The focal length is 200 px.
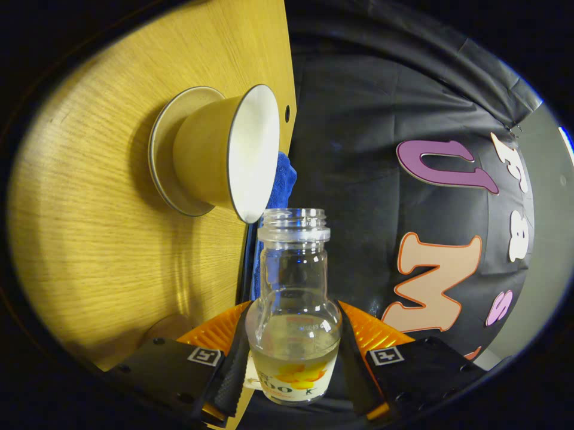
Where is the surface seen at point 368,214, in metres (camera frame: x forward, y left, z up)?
(0.528, -0.241, 0.004)

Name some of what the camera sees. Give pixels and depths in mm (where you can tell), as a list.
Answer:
- clear glass water bottle [293, 310]
- cloth wall [392, 119]: 567 mm
- blue towel [281, 174]
- teacup [213, 157]
- table [93, 239]

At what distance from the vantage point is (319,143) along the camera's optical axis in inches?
25.77

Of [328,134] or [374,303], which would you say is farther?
[328,134]

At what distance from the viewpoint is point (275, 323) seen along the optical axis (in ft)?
0.31

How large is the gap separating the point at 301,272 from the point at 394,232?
49.5 centimetres

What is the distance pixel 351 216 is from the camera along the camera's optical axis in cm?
54.1

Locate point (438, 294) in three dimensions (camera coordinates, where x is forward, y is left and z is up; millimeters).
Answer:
(403, -467, -279)

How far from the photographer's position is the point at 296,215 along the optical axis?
0.339ft

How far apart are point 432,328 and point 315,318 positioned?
651 millimetres

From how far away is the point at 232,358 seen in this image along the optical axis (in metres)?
0.06

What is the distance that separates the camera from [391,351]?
56mm

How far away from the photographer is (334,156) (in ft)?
2.04

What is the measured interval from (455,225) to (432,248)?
134mm

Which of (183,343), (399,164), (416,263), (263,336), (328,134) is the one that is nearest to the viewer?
(183,343)

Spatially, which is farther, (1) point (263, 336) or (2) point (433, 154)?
(2) point (433, 154)

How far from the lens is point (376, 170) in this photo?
55.7 centimetres

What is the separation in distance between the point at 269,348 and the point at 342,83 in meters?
0.95
